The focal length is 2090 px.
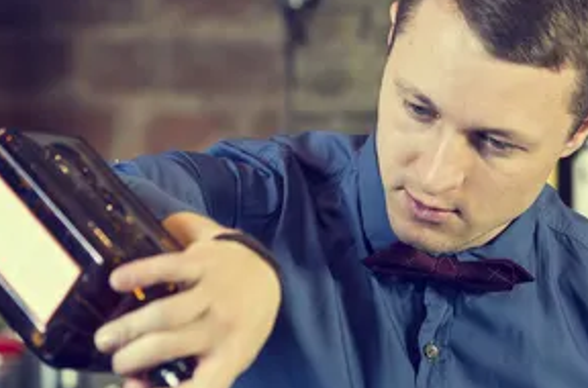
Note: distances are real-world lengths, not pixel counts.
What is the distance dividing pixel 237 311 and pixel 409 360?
488mm

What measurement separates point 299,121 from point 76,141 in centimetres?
146

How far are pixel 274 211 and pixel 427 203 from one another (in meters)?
0.26

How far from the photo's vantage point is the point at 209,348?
1.28m

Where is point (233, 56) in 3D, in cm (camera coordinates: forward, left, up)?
(309, 9, 20)

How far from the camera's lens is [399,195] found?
1603mm

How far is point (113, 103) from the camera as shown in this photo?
309cm

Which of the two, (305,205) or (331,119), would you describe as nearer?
(305,205)

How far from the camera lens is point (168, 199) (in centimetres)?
142

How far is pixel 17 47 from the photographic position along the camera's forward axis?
3.11 meters

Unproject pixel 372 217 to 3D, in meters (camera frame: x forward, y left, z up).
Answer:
(1.78, -0.07, -0.02)

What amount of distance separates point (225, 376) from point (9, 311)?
0.15 metres

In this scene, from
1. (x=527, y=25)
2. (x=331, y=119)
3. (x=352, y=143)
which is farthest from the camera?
(x=331, y=119)

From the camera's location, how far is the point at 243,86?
3.08 metres

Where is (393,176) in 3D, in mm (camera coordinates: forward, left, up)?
(1602, -76, 13)

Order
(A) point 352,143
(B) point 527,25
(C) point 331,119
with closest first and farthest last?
1. (B) point 527,25
2. (A) point 352,143
3. (C) point 331,119

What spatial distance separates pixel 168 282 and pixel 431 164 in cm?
36

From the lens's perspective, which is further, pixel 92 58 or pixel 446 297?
pixel 92 58

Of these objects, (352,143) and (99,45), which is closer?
(352,143)

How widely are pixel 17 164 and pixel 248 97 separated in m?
1.76

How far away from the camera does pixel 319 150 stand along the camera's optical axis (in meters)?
1.90

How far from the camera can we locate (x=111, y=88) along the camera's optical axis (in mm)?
3091

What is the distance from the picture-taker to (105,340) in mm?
1257
